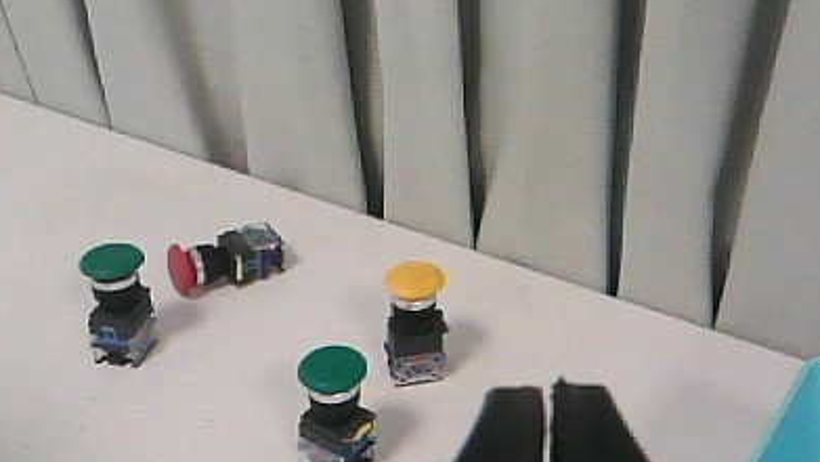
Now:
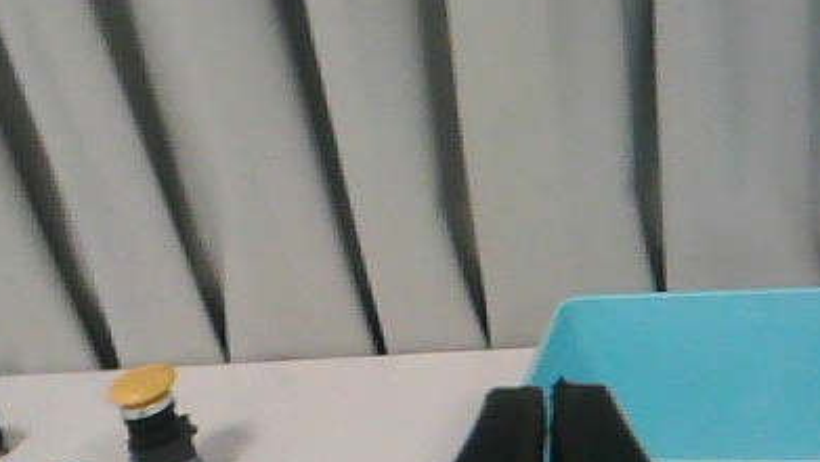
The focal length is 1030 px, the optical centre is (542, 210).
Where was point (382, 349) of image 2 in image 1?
[613, 291]
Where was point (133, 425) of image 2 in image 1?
[398, 311]
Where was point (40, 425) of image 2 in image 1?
[313, 254]
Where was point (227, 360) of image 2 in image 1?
[474, 246]
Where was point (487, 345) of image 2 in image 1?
[712, 324]
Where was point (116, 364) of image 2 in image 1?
[380, 213]
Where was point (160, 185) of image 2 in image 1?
[467, 82]
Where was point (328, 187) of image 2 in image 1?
[616, 136]
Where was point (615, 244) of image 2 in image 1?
out of view
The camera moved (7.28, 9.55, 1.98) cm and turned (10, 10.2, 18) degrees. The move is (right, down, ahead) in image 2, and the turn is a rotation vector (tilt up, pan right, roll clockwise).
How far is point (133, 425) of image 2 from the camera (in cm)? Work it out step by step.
Same point in image 1: (398, 311)
Lens distortion: small
Without the rotation = (398, 311) rotated by (-10, -10.2, -18) degrees = (269, 576)
Disparity in y = 576 − 425 = 151 px
Pixels from centre = 576 − 210 = 366 px
Depth = (focal length × move down − pixels from centre × move ahead) ÷ disparity = (1030 × 9.55 − 366 × 1.98) ÷ 151 = (9836.5 − 724.68) ÷ 151 = 9111.82 ÷ 151 = 60.3 cm
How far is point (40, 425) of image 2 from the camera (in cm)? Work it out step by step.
Same point in image 1: (313, 254)
Lens distortion: small
Without the rotation = (313, 254) rotated by (-10, -10.2, -18) degrees = (160, 549)
Disparity in y = 549 − 425 = 124 px
Pixels from centre = 549 − 210 = 339 px
Depth = (focal length × move down − pixels from centre × move ahead) ÷ disparity = (1030 × 9.55 − 339 × 1.98) ÷ 124 = (9836.5 − 671.22) ÷ 124 = 9165.28 ÷ 124 = 73.9 cm
